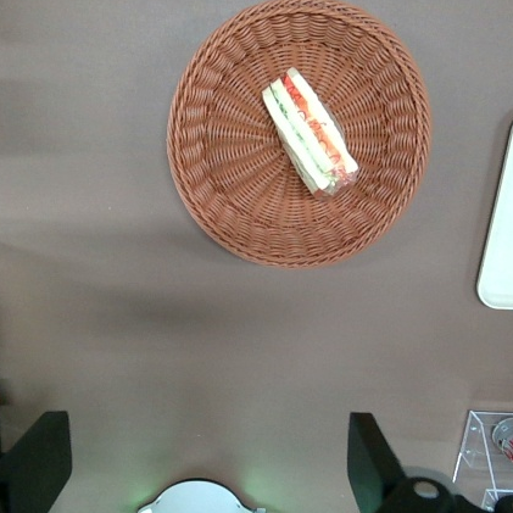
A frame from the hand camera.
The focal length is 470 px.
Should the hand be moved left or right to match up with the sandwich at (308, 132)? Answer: Looks like right.
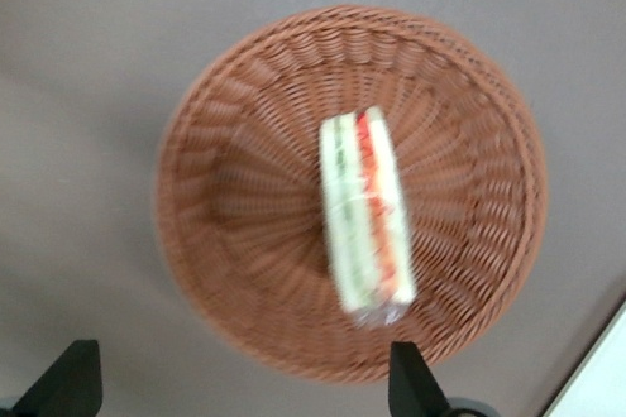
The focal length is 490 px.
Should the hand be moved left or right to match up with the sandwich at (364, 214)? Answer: Looks like right.
